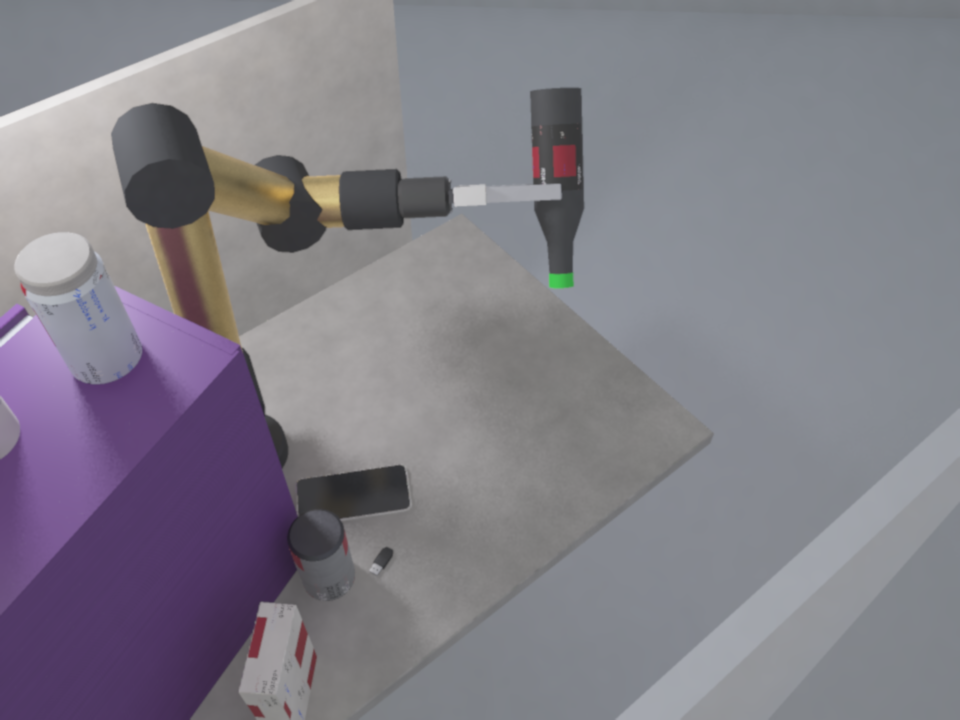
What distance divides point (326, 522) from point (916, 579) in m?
1.401

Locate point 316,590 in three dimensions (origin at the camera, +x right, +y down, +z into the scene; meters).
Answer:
(-0.197, 0.278, 1.079)

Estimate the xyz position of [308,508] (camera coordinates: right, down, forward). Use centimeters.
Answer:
(-22.5, 19.5, 117.5)

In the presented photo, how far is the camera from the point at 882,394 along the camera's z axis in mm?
2163

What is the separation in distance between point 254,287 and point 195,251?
2.292 feet

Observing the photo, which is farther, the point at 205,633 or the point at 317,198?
the point at 317,198

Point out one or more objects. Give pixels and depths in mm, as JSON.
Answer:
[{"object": "box", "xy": [278, 665], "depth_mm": 900}, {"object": "phone", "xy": [357, 493], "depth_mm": 1189}]

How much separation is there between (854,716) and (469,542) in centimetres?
101.2

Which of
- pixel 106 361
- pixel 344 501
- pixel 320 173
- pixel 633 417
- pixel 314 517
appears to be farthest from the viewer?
pixel 320 173

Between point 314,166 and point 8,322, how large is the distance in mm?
643

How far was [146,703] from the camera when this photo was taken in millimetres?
913

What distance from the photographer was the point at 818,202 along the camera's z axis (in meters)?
2.577

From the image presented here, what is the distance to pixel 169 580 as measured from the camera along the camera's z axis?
859 mm

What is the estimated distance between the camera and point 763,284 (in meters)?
2.381

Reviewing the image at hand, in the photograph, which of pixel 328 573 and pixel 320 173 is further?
pixel 320 173

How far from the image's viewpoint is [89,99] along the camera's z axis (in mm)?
1162

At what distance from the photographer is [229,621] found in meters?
1.013

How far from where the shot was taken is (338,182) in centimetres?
104.9
